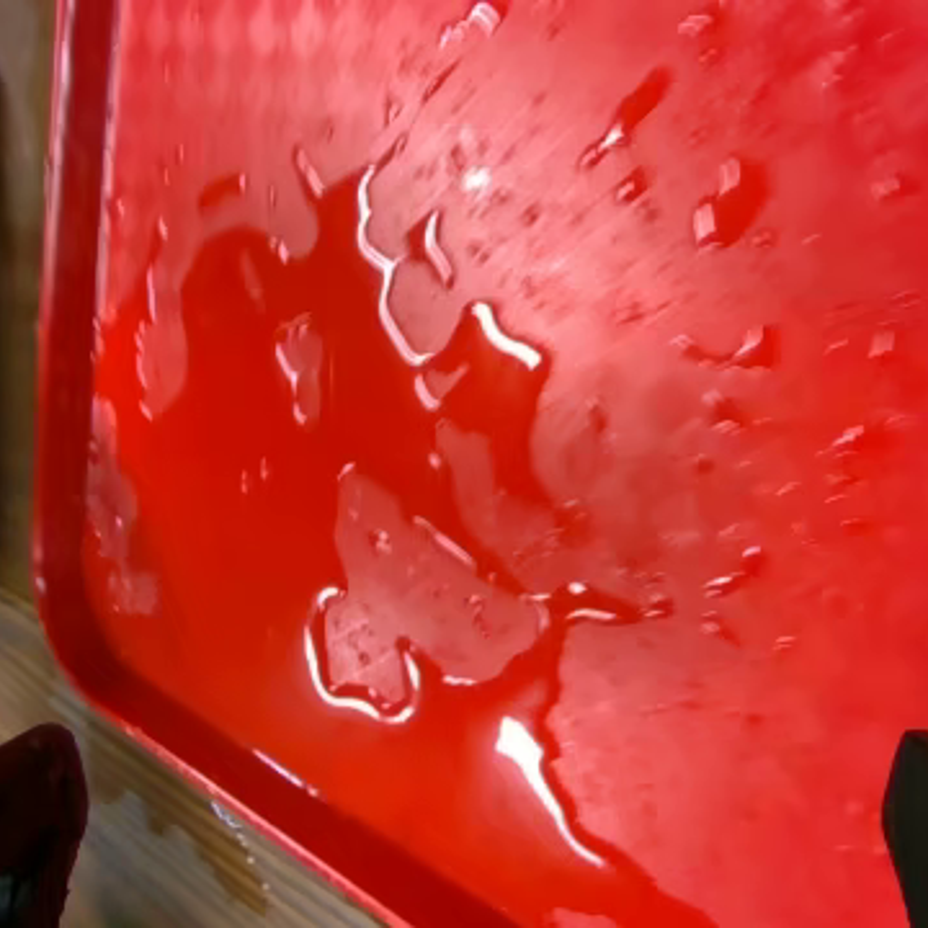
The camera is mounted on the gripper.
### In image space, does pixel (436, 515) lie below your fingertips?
no

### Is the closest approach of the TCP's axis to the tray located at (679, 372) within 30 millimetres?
no

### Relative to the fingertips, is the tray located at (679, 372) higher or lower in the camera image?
higher

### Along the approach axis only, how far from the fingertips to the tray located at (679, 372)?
~4.4 inches

